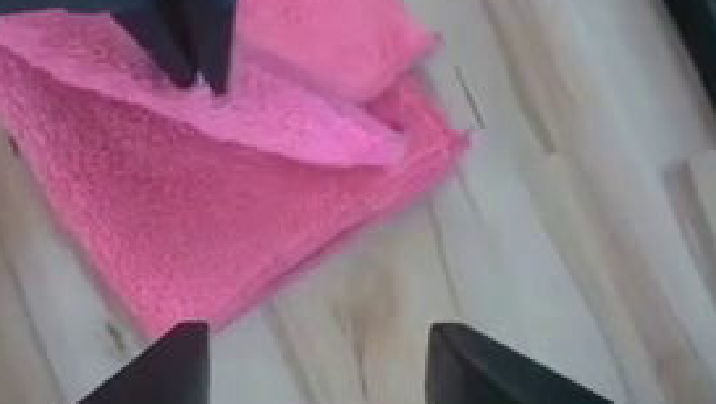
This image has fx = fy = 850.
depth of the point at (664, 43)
420 millimetres.
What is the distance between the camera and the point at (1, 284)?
268 millimetres.
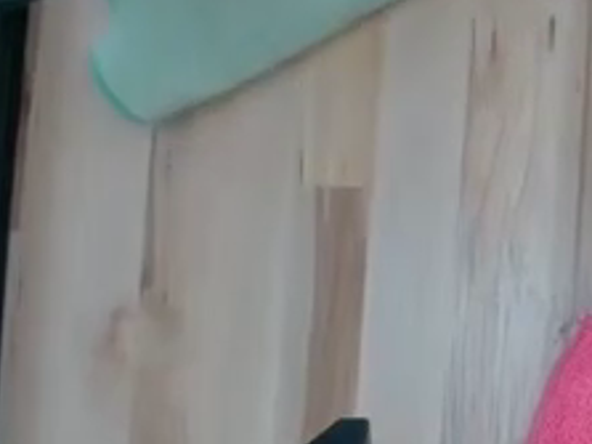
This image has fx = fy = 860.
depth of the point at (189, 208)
461 millimetres.
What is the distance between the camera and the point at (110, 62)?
498 millimetres.
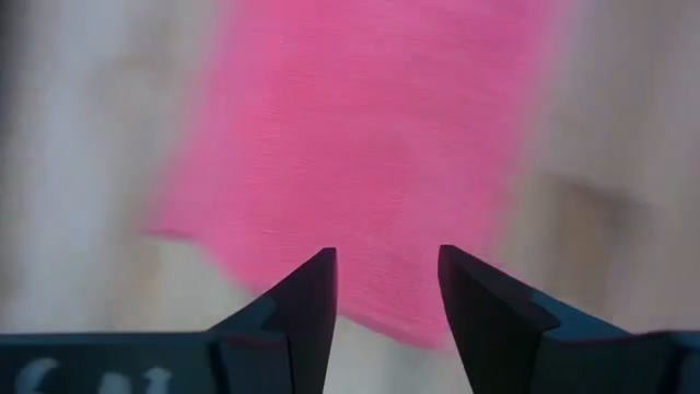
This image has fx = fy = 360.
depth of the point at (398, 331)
170 millimetres.
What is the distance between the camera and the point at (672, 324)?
144 millimetres.
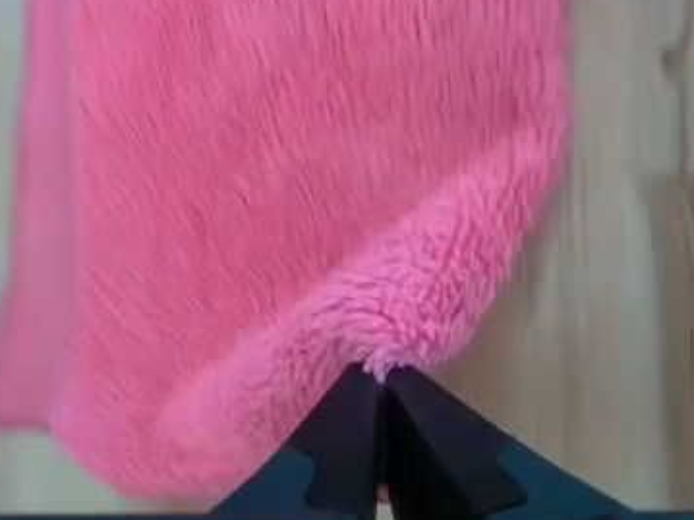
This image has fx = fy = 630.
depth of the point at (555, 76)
139 millimetres.
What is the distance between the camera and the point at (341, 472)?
65 millimetres.
